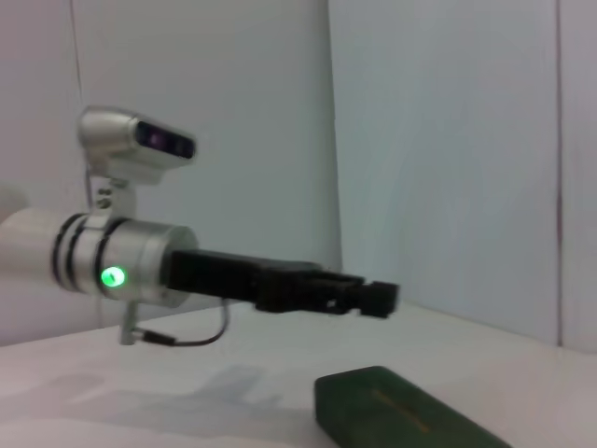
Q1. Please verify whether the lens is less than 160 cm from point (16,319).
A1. yes

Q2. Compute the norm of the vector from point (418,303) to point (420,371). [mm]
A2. 243 mm

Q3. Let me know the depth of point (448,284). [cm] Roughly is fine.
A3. 67 cm

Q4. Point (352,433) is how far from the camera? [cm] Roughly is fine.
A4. 36 cm

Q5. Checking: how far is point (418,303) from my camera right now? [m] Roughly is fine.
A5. 0.71 m

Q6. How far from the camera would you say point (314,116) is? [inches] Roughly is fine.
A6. 33 in

